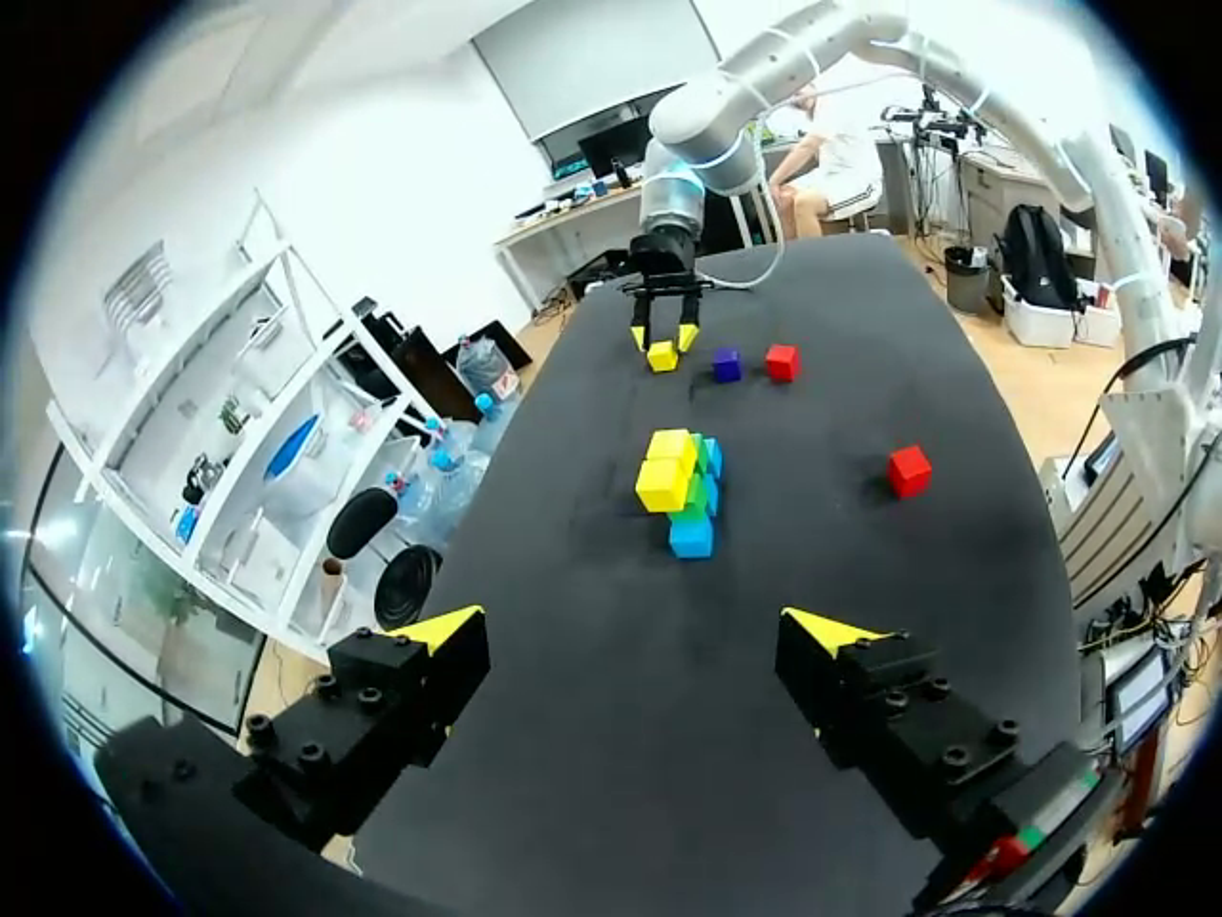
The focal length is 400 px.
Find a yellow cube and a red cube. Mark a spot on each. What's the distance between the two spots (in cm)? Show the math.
Yellow cube: at (659, 482), depth ≈ 30.5 cm
Red cube: at (909, 472), depth ≈ 27.8 cm
Gap across the image ≈ 21.2 cm
Depth gap = 30.5 - 27.8 = 2.7 cm
Distance = sqrt(gap across the image^2 + depth gap^2) = sqrt(21.2^2 + 2.7^2) = 21.4 cm
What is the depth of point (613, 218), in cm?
288.5
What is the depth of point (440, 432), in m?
1.469
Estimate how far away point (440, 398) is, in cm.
185.1
